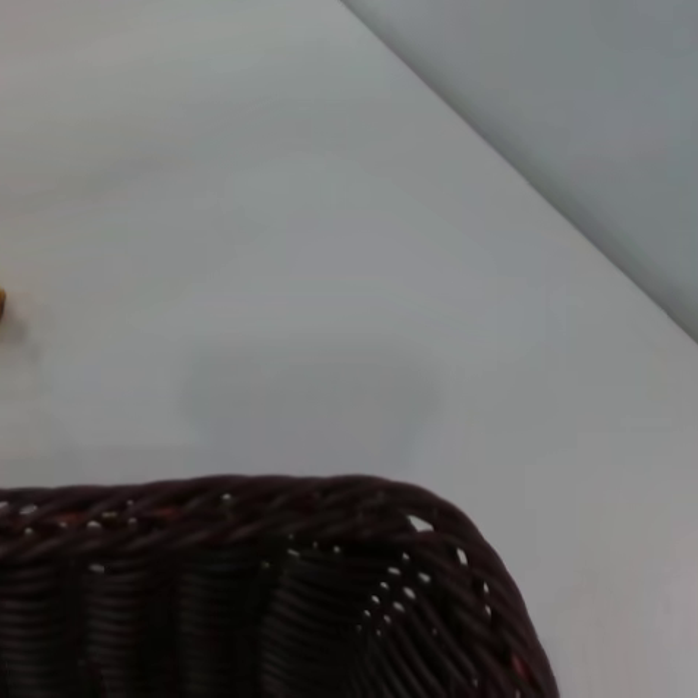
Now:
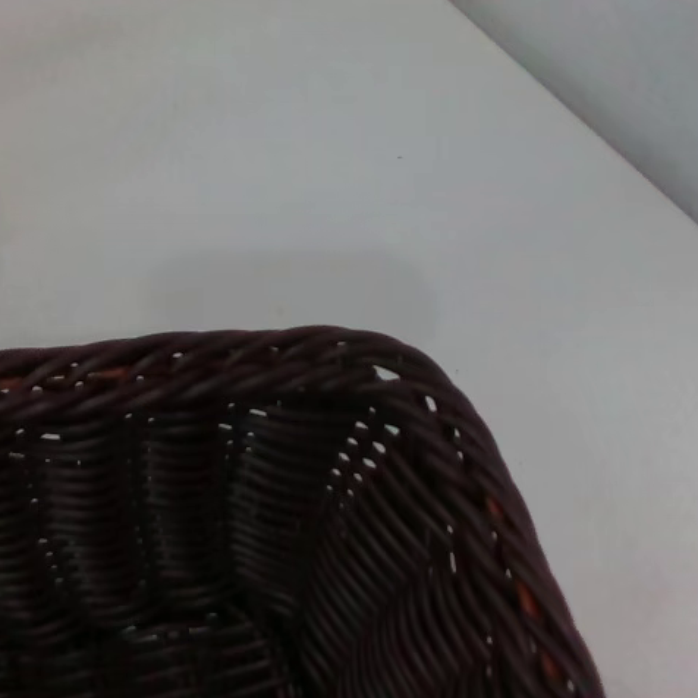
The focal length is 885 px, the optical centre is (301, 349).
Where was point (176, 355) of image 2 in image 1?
[225, 497]
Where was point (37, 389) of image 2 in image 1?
[93, 524]
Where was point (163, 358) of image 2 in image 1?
[212, 499]
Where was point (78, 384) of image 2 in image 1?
[131, 521]
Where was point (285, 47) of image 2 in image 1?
[329, 178]
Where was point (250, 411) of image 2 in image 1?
[287, 551]
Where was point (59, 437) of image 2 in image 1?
[104, 569]
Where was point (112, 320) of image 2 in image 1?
[154, 434]
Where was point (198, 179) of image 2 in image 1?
[242, 300]
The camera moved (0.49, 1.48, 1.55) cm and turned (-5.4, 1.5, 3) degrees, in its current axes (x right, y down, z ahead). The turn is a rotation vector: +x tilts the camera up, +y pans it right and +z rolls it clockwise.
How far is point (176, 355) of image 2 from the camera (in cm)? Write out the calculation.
Match in image 1: (225, 497)
Lens distortion: small
Corrected for the turn = (225, 497) rotated by (5.4, -1.5, -3) degrees = (208, 417)
Shift in y = 417 - 355 = 62 px
Pixels from centre = 417 - 349 = 68 px
Depth = (focal length * move down - pixels from centre * move ahead) / shift = (885 * 1.48 - 68 * 1.55) / 62 = (1309.8 - 105.4) / 62 = 1204.4 / 62 = 19.4 cm
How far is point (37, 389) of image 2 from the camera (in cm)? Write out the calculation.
Match in image 1: (93, 524)
Lens distortion: small
Corrected for the turn = (93, 524) rotated by (5.4, -1.5, -3) degrees = (79, 451)
Shift in y = 451 - 389 = 62 px
Pixels from centre = 451 - 349 = 102 px
Depth = (focal length * move down - pixels from centre * move ahead) / shift = (885 * 1.48 - 102 * 1.55) / 62 = (1309.8 - 158.1) / 62 = 1151.7 / 62 = 18.6 cm
